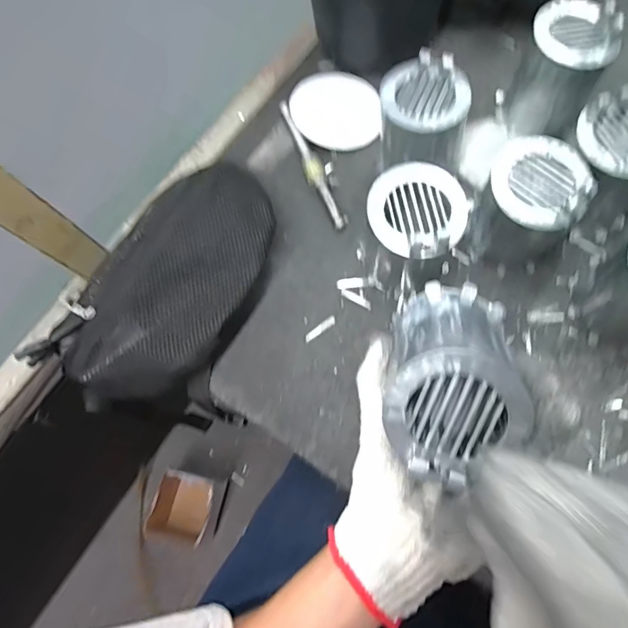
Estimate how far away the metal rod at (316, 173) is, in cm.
52.5
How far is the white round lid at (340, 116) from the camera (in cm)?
56.2
